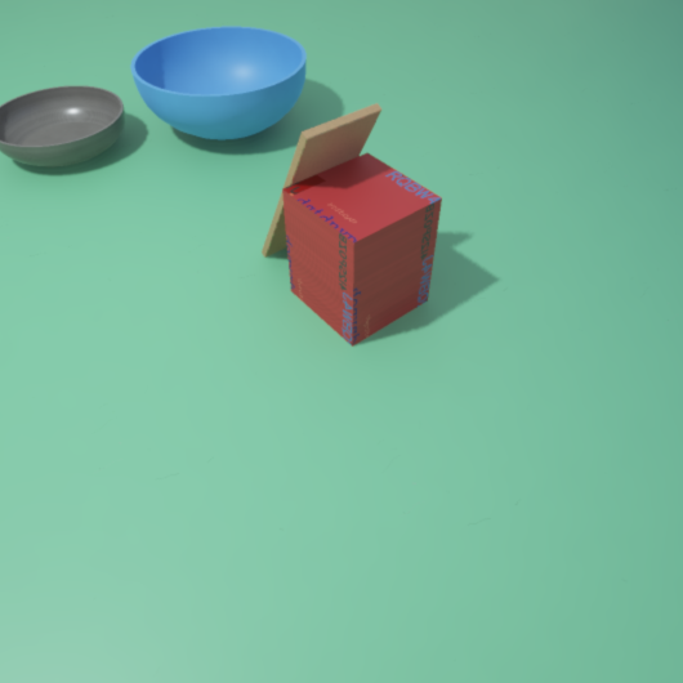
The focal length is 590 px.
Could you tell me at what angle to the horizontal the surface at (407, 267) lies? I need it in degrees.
90
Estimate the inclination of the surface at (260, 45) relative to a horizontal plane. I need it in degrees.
81
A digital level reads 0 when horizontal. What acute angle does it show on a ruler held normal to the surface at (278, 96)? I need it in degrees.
7
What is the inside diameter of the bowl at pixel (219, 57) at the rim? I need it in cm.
15
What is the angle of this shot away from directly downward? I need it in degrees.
43
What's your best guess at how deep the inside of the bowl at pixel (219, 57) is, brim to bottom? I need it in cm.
6
